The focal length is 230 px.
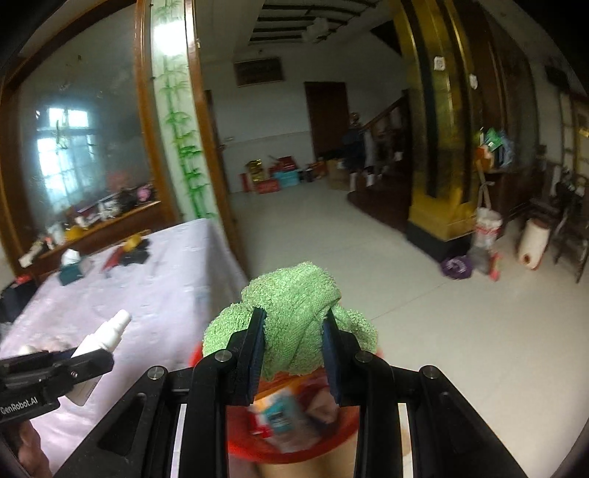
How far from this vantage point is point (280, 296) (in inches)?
4.81

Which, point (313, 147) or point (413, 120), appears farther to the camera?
point (313, 147)

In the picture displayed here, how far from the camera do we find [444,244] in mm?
1448

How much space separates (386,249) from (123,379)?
1.95 metres

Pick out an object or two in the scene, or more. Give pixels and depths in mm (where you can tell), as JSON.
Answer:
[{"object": "basket", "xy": [243, 449]}, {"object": "bunched green cloth", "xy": [295, 313], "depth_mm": 110}]

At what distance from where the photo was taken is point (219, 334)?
0.389 ft

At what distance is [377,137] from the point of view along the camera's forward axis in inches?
99.62

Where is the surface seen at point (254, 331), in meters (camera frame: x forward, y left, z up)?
(0.098, 0.016, -0.035)

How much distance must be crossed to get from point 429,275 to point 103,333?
176.9cm

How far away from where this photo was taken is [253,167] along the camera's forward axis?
4.10 metres

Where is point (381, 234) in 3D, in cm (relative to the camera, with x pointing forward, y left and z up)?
(207.3, -88.4, 19.5)

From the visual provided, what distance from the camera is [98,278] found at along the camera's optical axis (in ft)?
1.66

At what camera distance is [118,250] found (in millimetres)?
635

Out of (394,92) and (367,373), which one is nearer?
(367,373)

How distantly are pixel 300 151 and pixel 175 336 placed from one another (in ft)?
14.85

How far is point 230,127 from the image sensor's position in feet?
12.14

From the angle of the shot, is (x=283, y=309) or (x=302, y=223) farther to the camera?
(x=302, y=223)

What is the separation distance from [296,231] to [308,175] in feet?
7.11
